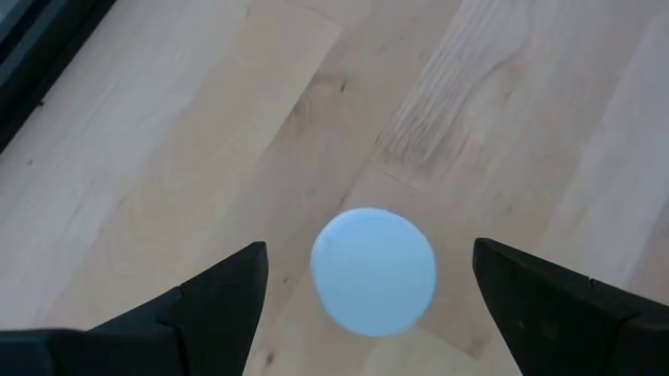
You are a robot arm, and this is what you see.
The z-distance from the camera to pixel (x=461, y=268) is 17 centimetres.
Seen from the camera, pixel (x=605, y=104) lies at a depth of 18 centimetres.
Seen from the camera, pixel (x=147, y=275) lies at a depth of 16 centimetres.
